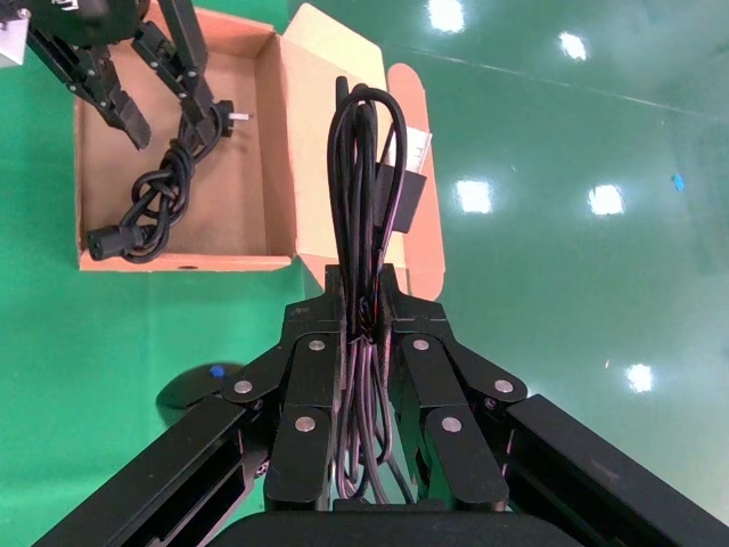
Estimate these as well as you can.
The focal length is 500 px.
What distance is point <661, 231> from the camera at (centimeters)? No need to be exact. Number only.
90
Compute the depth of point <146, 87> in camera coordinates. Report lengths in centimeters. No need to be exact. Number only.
45
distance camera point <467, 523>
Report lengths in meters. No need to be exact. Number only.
0.07
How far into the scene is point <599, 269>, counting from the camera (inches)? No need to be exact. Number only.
31
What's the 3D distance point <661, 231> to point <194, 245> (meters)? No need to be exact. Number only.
0.81
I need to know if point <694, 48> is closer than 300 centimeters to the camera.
yes
